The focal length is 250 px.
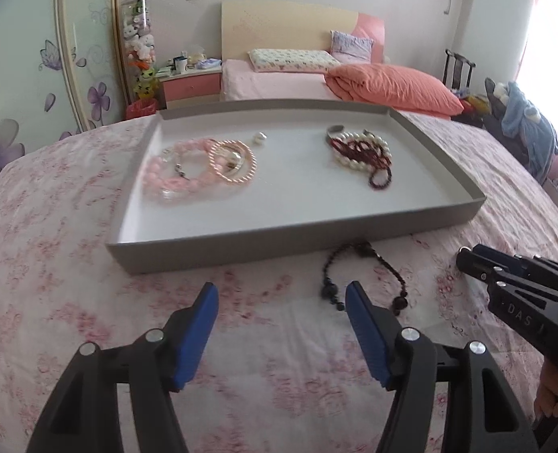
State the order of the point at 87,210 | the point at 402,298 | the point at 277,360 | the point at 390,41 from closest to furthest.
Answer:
the point at 277,360 < the point at 402,298 < the point at 87,210 < the point at 390,41

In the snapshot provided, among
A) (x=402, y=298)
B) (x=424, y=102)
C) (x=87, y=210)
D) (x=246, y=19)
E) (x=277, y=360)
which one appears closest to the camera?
(x=277, y=360)

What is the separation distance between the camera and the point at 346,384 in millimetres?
114

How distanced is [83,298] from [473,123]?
2554mm

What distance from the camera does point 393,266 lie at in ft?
0.553

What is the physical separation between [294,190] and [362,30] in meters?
2.353

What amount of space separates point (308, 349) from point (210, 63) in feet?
6.605

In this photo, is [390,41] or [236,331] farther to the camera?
[390,41]

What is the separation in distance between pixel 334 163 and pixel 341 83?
1.253 metres

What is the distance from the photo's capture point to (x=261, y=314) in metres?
0.142

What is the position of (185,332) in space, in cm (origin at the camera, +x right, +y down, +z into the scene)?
(-3.3, 3.8, 7.7)

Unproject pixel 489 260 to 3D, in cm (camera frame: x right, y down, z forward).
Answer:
(16.0, 2.6, 13.5)

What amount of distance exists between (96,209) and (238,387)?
7.86 inches

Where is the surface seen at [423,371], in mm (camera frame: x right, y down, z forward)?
(42, 43, 54)

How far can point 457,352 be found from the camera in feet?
0.206

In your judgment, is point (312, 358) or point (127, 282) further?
point (127, 282)

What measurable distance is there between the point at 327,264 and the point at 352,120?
0.784ft

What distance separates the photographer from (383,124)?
0.318 m

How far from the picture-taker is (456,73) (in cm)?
165.1

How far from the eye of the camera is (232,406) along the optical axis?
0.340 feet

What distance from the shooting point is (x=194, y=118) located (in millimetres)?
270

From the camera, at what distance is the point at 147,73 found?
1451 millimetres
